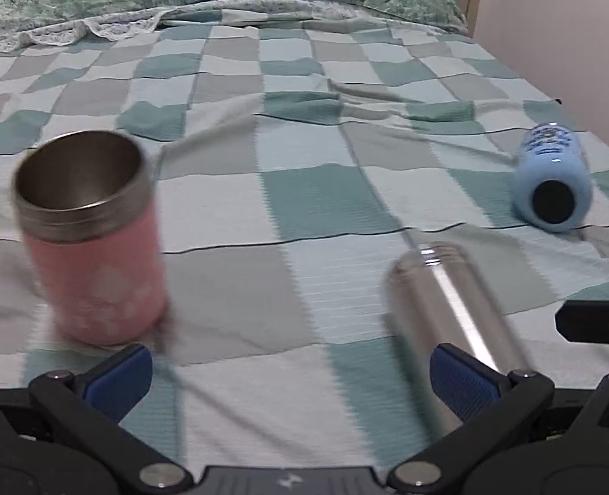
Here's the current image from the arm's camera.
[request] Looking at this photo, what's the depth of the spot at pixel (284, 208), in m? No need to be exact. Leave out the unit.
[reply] 0.37
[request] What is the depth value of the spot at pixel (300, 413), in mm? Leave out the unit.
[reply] 225
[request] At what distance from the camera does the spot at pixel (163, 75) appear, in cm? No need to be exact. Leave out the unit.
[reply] 60
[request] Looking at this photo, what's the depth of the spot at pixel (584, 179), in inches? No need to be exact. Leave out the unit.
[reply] 13
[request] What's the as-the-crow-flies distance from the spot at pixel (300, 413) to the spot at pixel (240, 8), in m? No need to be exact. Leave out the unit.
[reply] 0.88
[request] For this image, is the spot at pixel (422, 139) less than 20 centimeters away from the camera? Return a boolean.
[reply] False
